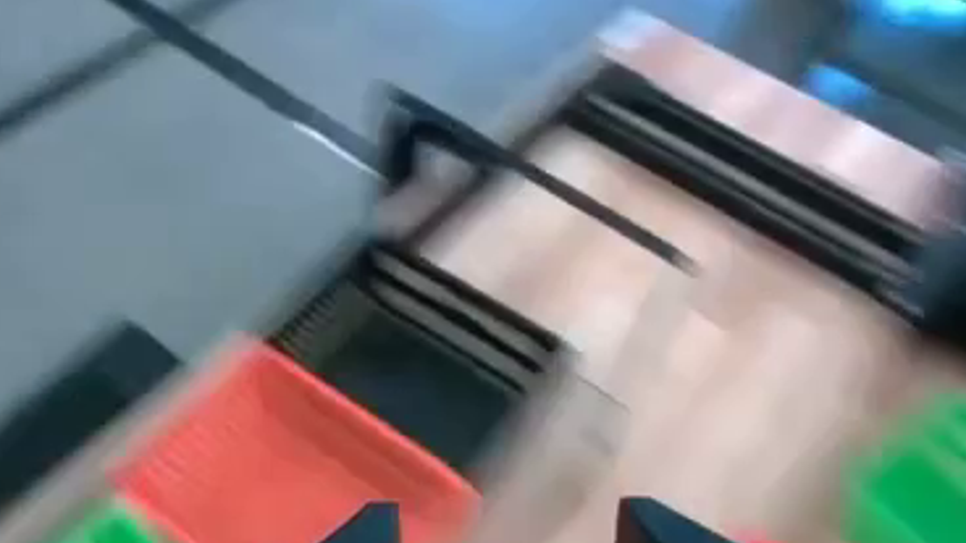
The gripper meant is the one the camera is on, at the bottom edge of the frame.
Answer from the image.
(1) How far off is the orange basket at pixel (258, 470) from whoever took this picture, in millimeters? Answer in JSON.
Solution: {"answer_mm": 470}
(2) The orange basket at pixel (258, 470) is on the left or the right of the end effector? Answer in JSON.
Solution: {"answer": "left"}
